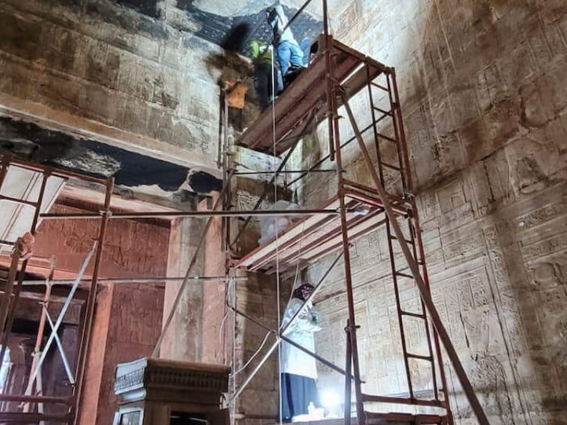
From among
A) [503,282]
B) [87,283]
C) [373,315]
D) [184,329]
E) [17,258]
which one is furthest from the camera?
[87,283]

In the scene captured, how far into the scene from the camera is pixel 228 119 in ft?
22.7

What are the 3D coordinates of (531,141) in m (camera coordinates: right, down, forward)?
(2.08, -0.59, 4.28)

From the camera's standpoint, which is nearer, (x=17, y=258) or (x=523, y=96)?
(x=17, y=258)

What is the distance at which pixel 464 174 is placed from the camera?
4675mm

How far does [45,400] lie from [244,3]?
239 inches

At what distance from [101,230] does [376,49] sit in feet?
14.2

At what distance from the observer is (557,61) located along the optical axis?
14.2 feet

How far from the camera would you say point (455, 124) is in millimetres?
4941

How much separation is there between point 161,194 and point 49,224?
270 centimetres

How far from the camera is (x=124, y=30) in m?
6.52

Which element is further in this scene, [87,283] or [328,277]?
[87,283]

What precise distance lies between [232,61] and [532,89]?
4435mm

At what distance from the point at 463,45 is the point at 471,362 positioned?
10.5 ft

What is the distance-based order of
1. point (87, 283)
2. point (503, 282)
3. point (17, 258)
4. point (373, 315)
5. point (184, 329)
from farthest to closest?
1. point (87, 283)
2. point (184, 329)
3. point (373, 315)
4. point (503, 282)
5. point (17, 258)

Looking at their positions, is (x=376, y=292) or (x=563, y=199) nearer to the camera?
(x=563, y=199)

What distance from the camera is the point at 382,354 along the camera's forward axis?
4737mm

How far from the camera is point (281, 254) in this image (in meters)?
5.46

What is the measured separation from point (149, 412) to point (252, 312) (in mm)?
3832

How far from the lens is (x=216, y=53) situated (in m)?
7.31

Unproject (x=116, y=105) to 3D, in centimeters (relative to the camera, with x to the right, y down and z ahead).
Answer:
(-215, -136, 591)

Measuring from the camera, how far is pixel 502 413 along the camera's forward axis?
3.79m

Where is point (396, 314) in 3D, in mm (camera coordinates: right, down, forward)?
(1090, 1006, 4708)
